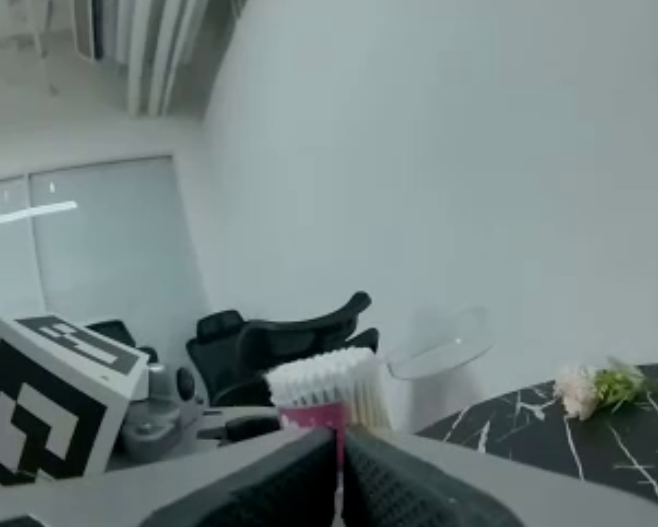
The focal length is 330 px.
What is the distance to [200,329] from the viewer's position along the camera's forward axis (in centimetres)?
217.7

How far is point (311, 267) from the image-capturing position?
149.4 cm

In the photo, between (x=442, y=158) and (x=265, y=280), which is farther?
(x=265, y=280)

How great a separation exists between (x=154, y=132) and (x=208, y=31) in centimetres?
89.5

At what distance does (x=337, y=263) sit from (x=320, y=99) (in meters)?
0.65

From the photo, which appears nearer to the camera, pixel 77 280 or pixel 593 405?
pixel 593 405

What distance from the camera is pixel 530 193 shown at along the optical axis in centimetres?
64.4

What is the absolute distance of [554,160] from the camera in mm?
584

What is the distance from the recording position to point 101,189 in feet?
7.05

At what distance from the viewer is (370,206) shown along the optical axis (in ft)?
3.57

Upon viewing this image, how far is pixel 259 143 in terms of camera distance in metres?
1.71

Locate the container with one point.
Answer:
[447, 350]

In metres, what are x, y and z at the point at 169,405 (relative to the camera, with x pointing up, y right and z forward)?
(-0.069, -0.078, 0.146)

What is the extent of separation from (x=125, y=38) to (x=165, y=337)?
203.7cm

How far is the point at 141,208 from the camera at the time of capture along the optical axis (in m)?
2.28

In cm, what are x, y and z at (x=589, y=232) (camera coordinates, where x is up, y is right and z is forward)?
(6.2, 52.0, 55.6)

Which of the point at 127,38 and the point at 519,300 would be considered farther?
the point at 127,38

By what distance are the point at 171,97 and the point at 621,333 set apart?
315.8 cm
